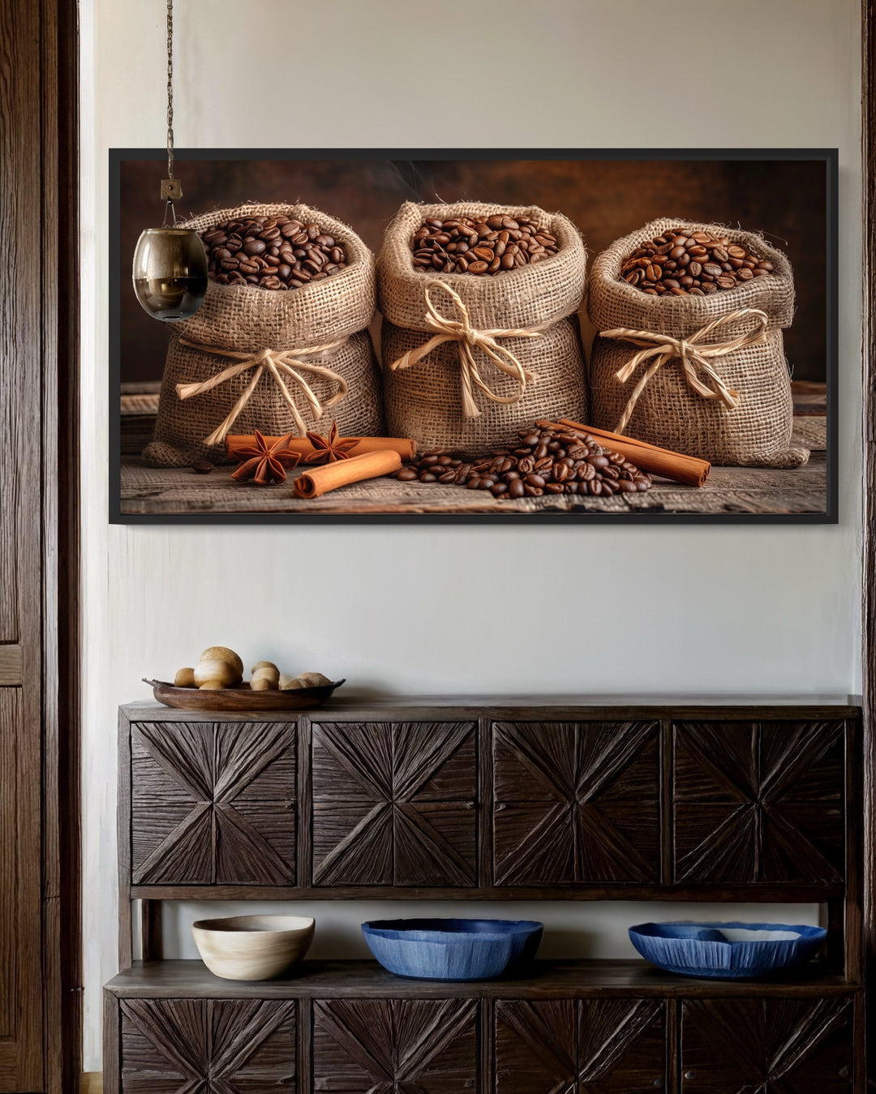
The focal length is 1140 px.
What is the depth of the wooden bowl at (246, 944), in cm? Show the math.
Edges: (193, 937), (313, 937)
Actual size ≈ 27.6 cm
Size in pixels = 313 - 193 = 120 px
Depth = focal length · actual size / size in pixels = 1140 · 27.6 / 120 = 262.2 cm
